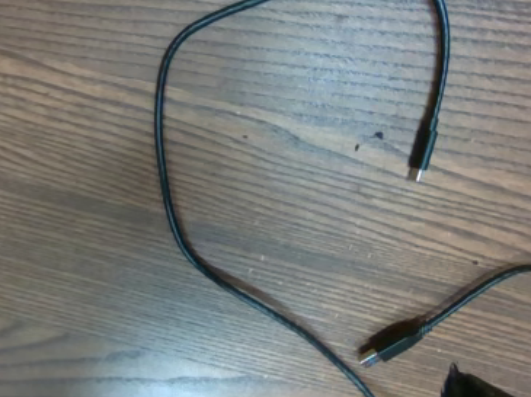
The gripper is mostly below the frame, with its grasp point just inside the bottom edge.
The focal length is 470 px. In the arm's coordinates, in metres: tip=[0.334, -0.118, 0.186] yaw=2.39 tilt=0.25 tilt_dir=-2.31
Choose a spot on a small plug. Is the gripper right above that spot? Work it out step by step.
Small plug: at (394, 341)
Where the gripper would land: (217, 219)
Error right in the picture ≈ 0.112 m
Error up in the picture ≈ -0.076 m
Picture right, in the arm's axes = (cos(yaw), sin(yaw)) = (cos(2.39), sin(2.39)) = (-0.731, 0.683)
Picture up, in the arm's axes = (-sin(yaw), cos(yaw)) = (-0.683, -0.731)
Move = error right × picture right + error up × picture up = 0.112 × (-0.731, 0.683) + (-0.076) × (-0.683, -0.731) = (-0.030, 0.132) m
Goal = tip + move = (0.334, -0.118) + (-0.030, 0.132) = (0.304, 0.014) m
Length of the move = √((-0.030)² + 0.132²) = 0.135 m
Lined up (within 0.02 m)? 0.135 ≥ 0.02, so no
